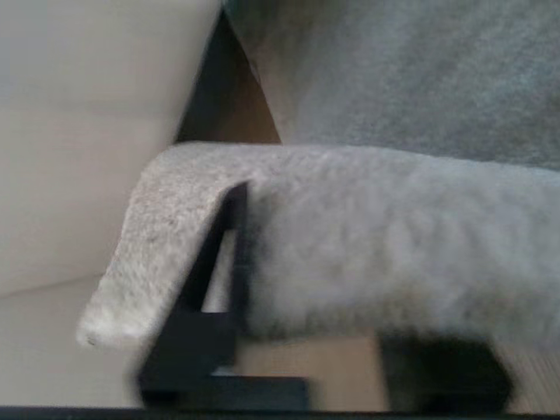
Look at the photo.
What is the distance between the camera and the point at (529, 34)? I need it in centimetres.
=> 20.8 cm
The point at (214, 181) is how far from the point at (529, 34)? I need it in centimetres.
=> 19.5 cm
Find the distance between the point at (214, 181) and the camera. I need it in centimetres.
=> 15.0 cm
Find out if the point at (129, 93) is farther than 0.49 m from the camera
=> no
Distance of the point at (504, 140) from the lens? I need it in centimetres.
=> 22.3 cm
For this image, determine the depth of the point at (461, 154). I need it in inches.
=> 9.7 in
